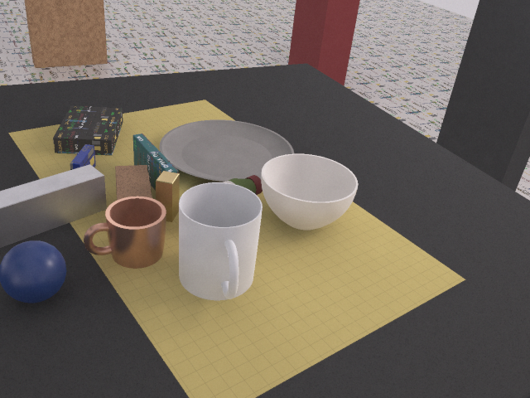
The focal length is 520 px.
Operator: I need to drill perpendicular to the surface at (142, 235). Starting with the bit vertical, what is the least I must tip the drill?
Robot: About 89°
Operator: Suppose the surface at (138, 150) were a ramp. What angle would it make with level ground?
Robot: About 90°
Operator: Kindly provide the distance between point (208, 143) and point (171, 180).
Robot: About 9.7 in
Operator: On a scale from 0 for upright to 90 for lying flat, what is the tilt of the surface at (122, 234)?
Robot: About 1°
